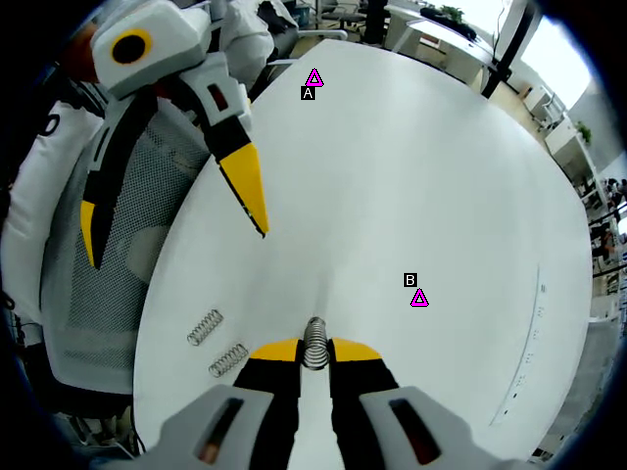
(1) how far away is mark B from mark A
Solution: About 15.5 inches apart.
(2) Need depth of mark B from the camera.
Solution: Looks like 7.9 inches.
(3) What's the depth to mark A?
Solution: 11.5 inches or so.
